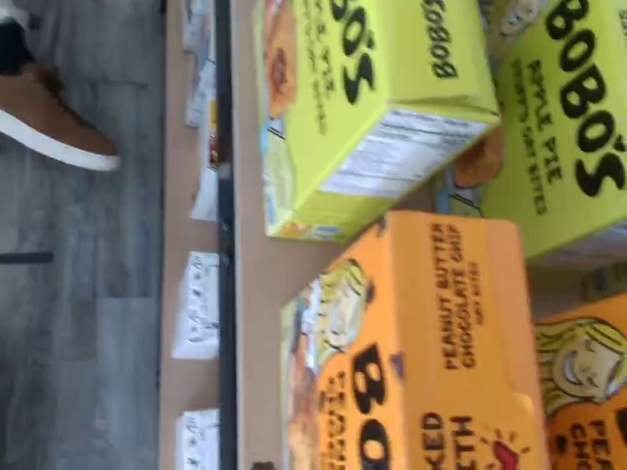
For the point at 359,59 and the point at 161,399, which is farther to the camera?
the point at 161,399

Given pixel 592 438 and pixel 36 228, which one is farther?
pixel 36 228

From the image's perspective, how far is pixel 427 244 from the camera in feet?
0.632

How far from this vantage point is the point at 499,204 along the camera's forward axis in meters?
0.316

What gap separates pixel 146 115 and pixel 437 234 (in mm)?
1067

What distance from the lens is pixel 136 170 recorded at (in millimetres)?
1114

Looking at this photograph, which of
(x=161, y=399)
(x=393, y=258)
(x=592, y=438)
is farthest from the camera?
(x=161, y=399)

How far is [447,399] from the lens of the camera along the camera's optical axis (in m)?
0.177

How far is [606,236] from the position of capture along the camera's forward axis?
0.261 metres

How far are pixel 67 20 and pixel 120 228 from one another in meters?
0.450

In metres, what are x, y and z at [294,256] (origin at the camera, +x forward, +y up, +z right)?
(0.339, -0.006, -0.016)

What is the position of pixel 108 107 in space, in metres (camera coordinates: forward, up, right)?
(1.139, 0.265, -0.409)

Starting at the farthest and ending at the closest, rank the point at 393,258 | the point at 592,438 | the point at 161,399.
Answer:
the point at 161,399, the point at 592,438, the point at 393,258

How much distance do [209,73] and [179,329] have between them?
0.395 meters

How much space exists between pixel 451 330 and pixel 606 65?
148 mm

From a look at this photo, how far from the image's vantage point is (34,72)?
99.1cm

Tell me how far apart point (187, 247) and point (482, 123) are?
843 mm

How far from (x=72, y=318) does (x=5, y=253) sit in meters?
0.158

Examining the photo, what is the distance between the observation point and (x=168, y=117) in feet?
3.573

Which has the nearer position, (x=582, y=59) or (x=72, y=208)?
(x=582, y=59)

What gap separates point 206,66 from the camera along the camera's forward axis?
0.913m

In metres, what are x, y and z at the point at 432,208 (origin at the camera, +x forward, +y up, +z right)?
(0.381, 0.024, 0.071)

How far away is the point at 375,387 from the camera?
190 mm
